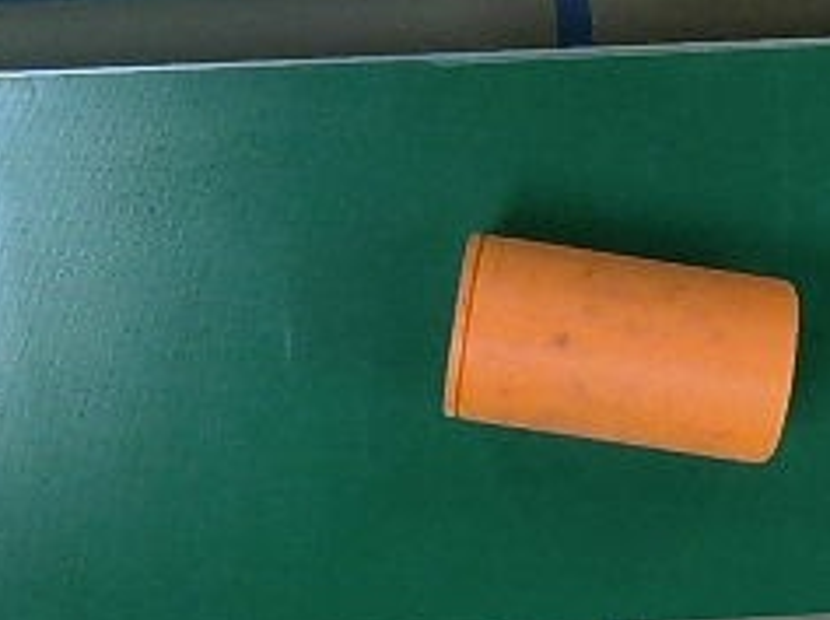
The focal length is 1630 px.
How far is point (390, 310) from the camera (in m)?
0.413
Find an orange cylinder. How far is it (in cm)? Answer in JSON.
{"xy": [597, 345], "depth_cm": 38.7}
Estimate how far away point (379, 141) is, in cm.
40.6
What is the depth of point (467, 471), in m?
0.420
